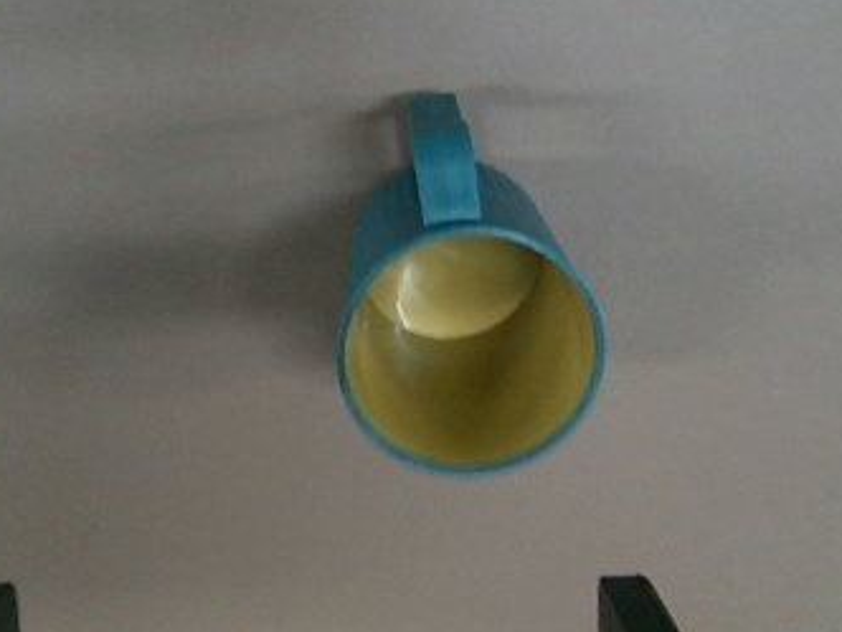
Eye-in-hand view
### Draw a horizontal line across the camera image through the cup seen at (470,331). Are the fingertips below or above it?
below

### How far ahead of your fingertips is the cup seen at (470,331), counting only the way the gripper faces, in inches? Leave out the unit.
8.8

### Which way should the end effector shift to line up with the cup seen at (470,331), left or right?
right

